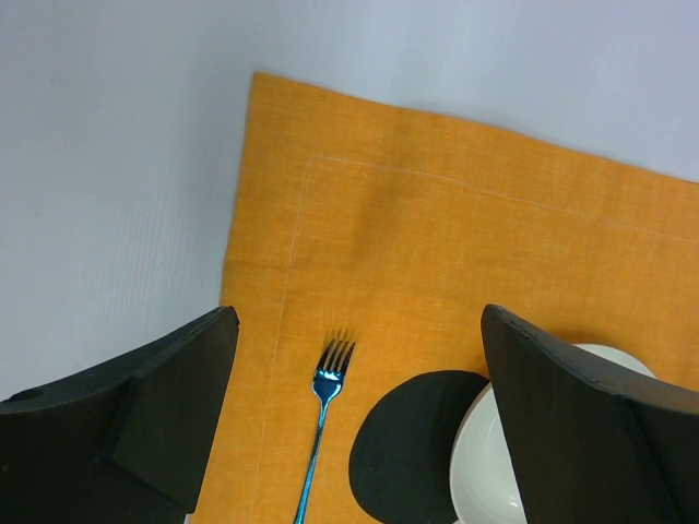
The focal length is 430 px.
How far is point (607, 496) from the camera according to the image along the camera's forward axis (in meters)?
0.074

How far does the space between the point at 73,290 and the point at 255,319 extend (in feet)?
0.405

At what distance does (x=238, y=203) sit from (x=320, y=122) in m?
0.079

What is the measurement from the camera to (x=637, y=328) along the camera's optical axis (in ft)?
1.190

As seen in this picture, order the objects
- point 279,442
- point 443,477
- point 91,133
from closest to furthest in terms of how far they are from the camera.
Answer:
point 91,133 < point 279,442 < point 443,477

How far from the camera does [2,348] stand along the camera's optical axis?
0.943 feet

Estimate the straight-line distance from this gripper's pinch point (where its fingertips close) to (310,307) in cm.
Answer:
16.6

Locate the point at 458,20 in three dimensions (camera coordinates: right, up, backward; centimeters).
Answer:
(7.3, 17.2, -29.9)

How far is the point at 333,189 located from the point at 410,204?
0.057 meters

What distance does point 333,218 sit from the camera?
0.305 metres

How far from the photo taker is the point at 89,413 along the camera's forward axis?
0.069 meters

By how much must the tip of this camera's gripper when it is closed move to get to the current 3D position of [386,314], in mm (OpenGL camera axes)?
(22, -20, -173)

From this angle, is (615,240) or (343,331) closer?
(343,331)

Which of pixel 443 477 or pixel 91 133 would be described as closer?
pixel 91 133

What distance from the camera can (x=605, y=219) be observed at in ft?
1.120

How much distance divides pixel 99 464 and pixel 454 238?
0.281m

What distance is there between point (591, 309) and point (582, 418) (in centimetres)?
31.1

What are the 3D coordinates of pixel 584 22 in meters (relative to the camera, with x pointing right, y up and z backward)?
(0.171, 0.179, -0.313)

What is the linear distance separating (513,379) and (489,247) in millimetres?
223

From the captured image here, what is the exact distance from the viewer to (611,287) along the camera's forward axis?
0.352 metres

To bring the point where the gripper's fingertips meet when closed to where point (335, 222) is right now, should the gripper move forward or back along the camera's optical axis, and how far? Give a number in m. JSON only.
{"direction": "forward", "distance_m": 0.156}

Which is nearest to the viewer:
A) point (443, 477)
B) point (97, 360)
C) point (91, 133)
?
point (91, 133)

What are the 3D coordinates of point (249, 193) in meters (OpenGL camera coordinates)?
(-0.073, 0.048, -0.294)

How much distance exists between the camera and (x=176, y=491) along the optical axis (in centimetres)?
10.1

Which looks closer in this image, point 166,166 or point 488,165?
point 166,166

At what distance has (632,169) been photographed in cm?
33.8

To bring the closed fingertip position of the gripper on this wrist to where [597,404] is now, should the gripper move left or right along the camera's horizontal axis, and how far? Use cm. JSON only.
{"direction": "right", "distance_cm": 4.3}
